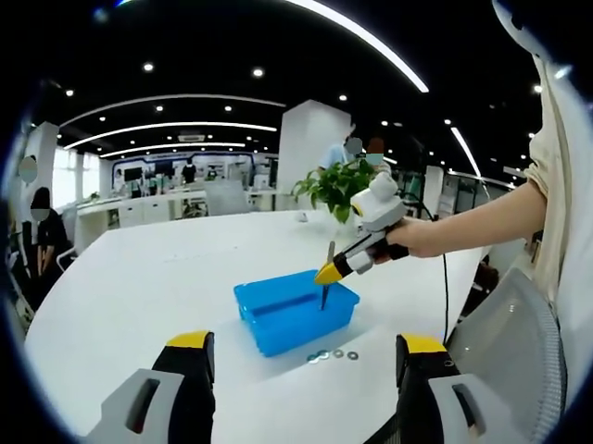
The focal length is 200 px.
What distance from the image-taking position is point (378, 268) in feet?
1.728

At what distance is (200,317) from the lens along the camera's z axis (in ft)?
0.912

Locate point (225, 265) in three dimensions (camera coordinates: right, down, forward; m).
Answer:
(-0.214, 0.066, 0.475)

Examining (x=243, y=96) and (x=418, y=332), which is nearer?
(x=418, y=332)

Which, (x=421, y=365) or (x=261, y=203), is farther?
(x=261, y=203)

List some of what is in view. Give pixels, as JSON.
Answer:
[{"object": "blue container", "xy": [277, 324]}]

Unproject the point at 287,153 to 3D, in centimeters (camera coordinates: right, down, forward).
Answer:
(-35.1, -150.8, 313.6)

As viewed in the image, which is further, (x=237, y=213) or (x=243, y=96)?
(x=243, y=96)

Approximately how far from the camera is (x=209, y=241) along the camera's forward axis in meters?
0.637

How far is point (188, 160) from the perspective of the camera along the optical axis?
3.963 meters

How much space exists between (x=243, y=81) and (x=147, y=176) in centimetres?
331.5

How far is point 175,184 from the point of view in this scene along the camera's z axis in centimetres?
390.1

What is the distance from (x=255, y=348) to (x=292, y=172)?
3.098m

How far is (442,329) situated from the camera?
27.1cm

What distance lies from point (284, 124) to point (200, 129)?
2.510m

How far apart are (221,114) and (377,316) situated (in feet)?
15.321

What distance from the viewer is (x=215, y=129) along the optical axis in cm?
401.7

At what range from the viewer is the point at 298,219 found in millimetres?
1041
